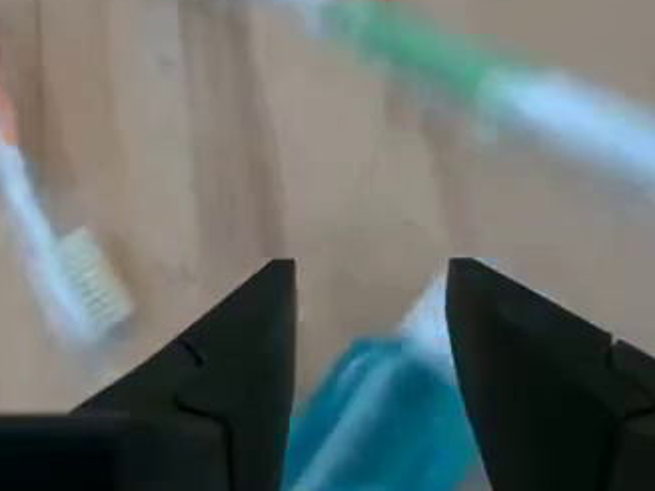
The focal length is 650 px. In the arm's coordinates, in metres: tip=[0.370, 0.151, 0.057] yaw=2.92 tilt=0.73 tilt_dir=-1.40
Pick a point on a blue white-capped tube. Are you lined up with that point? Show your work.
Blue white-capped tube: pixel (378, 408)
Going straight down, the gripper lands at: (420, 311)
Error right in the picture ≈ -0.009 m
Error up in the picture ≈ -0.022 m
Picture right, in the arm's axes = (cos(yaw), sin(yaw)) = (cos(2.92), sin(2.92)) = (-0.976, 0.220)
Picture up, in the arm's axes = (-sin(yaw), cos(yaw)) = (-0.220, -0.976)
Move = error right × picture right + error up × picture up = -0.009 × (-0.976, 0.220) + (-0.022) × (-0.220, -0.976) = (0.014, 0.019) m
New position = tip + move = (0.370, 0.151) + (0.014, 0.019) = (0.384, 0.170) m
Length of the move = √(0.014² + 0.019²) = 0.024 m
Lined up (within 0.02 m)? 0.024 ≥ 0.02, so no
